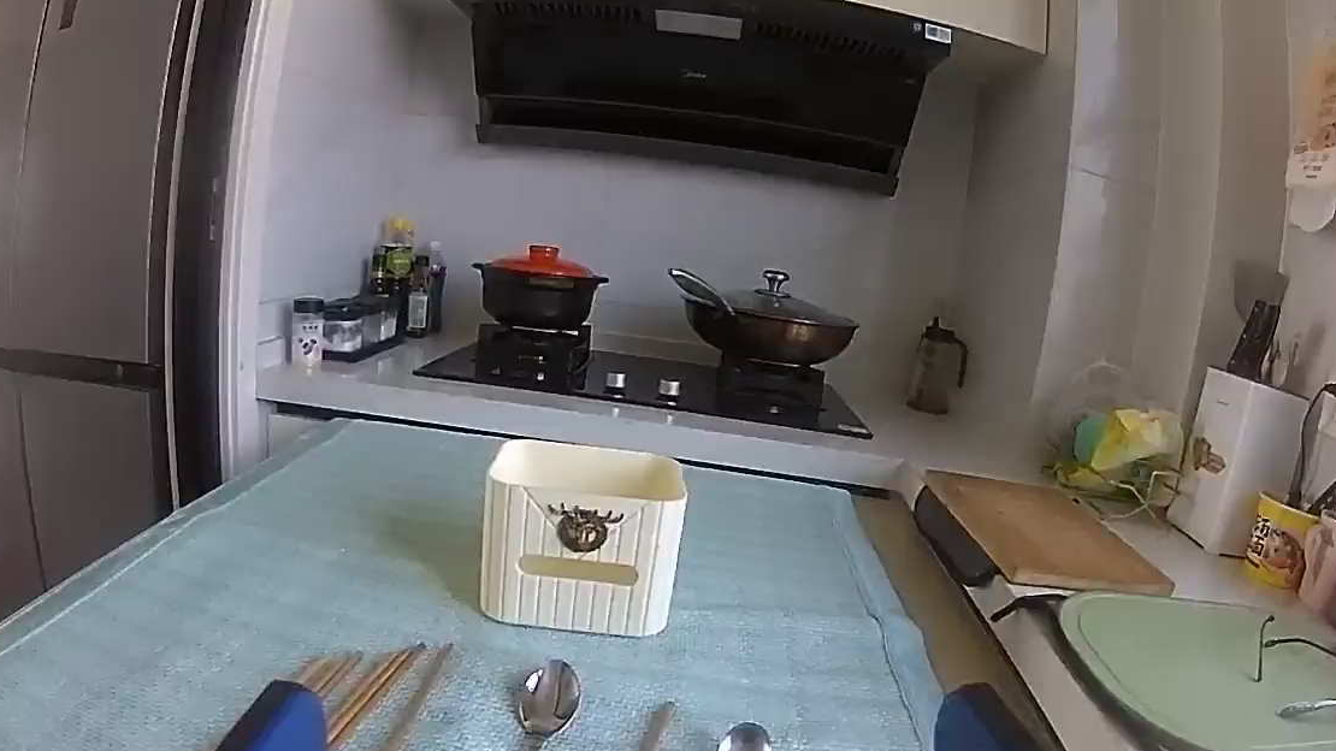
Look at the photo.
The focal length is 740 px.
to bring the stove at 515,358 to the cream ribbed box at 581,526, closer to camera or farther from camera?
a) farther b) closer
b)
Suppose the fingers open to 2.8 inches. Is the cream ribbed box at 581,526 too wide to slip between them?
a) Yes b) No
a)
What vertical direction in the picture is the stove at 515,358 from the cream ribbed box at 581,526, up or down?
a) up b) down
a)
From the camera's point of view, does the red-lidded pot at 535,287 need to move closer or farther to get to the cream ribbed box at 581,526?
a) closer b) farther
a)
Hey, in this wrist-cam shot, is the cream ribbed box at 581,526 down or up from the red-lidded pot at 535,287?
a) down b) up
a)
